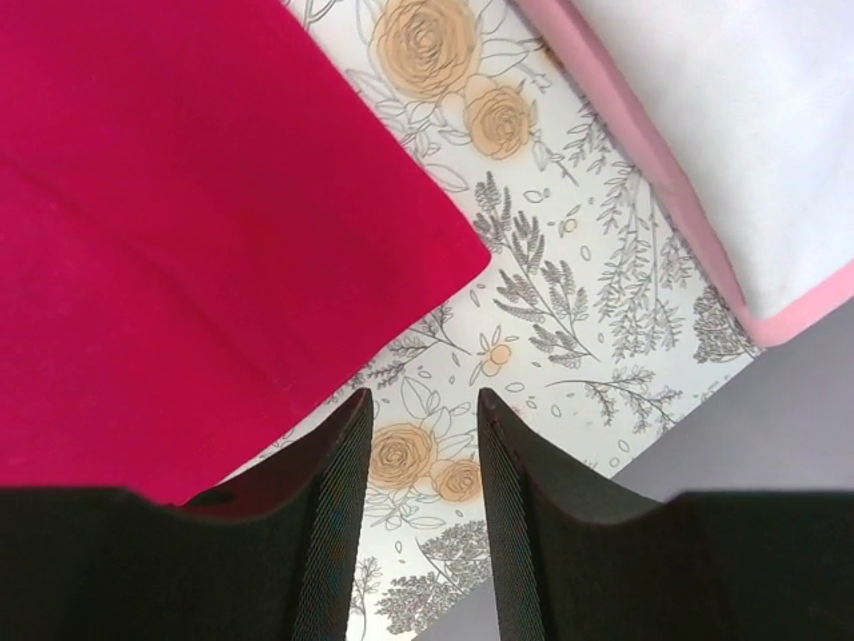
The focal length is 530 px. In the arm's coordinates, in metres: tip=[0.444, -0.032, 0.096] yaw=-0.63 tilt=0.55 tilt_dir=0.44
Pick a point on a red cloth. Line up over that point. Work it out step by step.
Red cloth: pixel (220, 237)
Spot straight below the gripper: (370, 301)
Offset right in the image ≈ -0.055 m
Offset up in the image ≈ 0.032 m
Image right, in the arm's axes = (cos(yaw), sin(yaw)) = (cos(-0.63), sin(-0.63)) = (0.808, -0.589)
Image up, in the arm's axes = (-sin(yaw), cos(yaw)) = (0.589, 0.808)
Move = offset right × image right + offset up × image up = -0.055 × (0.808, -0.589) + 0.032 × (0.589, 0.808) = (-0.026, 0.058) m
New position = tip + move = (0.444, -0.032) + (-0.026, 0.058) = (0.418, 0.026) m
Length of the move = √((-0.026)² + 0.058²) = 0.064 m
Lined up before the move (within 0.02 m)? 0.064 ≥ 0.02, so no
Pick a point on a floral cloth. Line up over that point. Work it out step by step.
Floral cloth: pixel (594, 326)
Spot straight below the gripper: (370, 301)
Offset right in the image ≈ 0.112 m
Offset up in the image ≈ -0.025 m
Image right, in the arm's axes = (cos(yaw), sin(yaw)) = (cos(-0.63), sin(-0.63)) = (0.808, -0.589)
Image up, in the arm's axes = (-sin(yaw), cos(yaw)) = (0.589, 0.808)
Move = offset right × image right + offset up × image up = 0.112 × (0.808, -0.589) + (-0.025) × (0.589, 0.808) = (0.076, -0.086) m
New position = tip + move = (0.444, -0.032) + (0.076, -0.086) = (0.520, -0.118) m
Length of the move = √(0.076² + (-0.086)²) = 0.115 m
Lined up before the move (within 0.02 m)? 0.115 ≥ 0.02, so no
